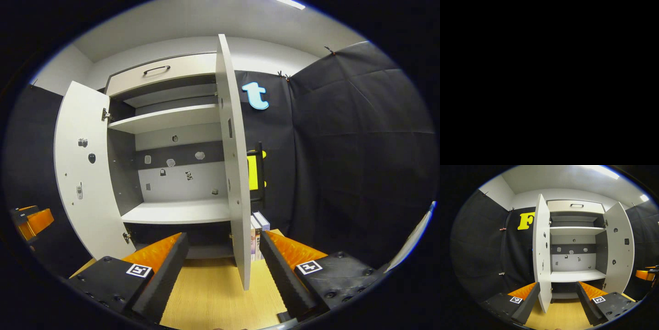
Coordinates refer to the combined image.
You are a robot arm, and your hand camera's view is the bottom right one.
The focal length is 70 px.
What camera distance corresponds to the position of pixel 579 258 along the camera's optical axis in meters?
0.75

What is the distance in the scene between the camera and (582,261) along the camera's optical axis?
2.440 ft

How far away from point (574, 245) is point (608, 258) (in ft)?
1.35

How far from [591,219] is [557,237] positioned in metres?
0.44

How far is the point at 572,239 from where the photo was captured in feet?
2.55

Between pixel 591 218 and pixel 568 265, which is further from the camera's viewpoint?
pixel 568 265

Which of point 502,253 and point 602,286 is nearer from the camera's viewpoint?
point 602,286

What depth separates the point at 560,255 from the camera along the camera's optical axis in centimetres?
78.9

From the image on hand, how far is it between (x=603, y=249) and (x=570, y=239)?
378 millimetres

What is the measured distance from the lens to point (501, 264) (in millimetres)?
850

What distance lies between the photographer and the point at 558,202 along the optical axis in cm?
52.7

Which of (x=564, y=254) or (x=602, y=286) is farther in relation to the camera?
(x=564, y=254)

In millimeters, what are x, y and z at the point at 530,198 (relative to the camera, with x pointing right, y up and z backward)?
(-389, 1030, -1066)

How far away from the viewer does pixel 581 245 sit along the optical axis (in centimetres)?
75.6

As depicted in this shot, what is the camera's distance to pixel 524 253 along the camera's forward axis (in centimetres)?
93.9

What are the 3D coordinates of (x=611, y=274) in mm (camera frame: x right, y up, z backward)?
(449, -224, -361)

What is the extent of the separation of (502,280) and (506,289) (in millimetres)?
194
